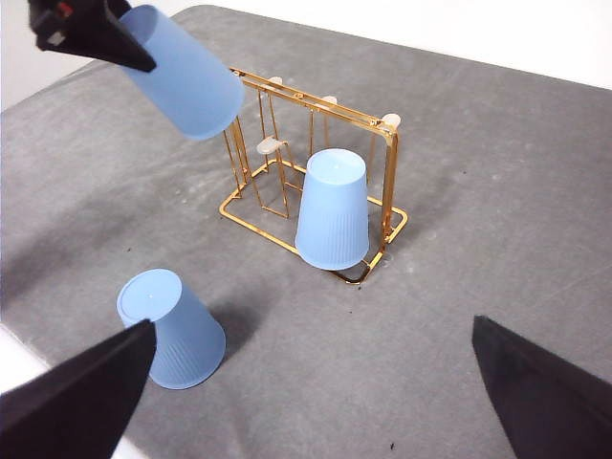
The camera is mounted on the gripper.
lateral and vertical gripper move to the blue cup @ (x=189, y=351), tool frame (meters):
left: 0.115; down: 0.180
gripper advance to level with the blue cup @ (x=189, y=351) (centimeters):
22.9
